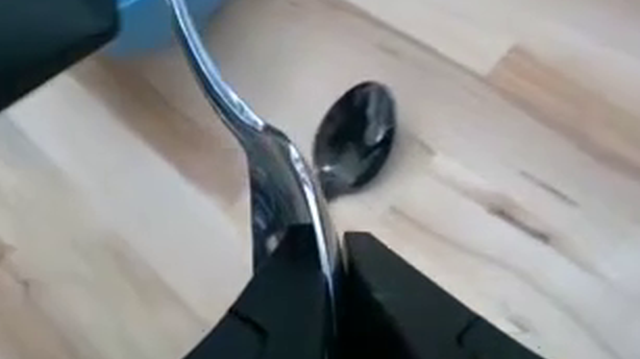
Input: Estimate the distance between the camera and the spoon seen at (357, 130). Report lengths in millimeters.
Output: Roughly 317 millimeters
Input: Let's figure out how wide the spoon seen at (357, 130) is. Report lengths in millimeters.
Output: Roughly 37 millimeters
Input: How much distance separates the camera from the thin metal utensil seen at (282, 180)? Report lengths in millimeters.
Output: Roughly 105 millimeters
